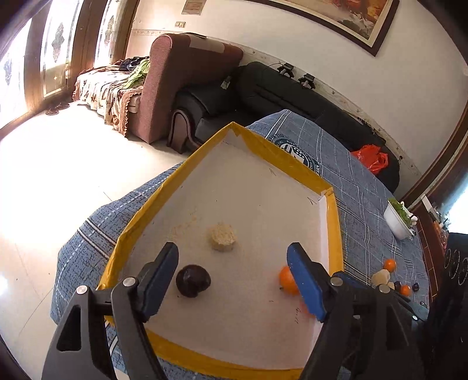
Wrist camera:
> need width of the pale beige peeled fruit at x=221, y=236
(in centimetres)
2.7cm.
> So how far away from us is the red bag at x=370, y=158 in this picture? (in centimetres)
94.9cm.
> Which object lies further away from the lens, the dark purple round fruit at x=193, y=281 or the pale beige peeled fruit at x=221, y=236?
The pale beige peeled fruit.
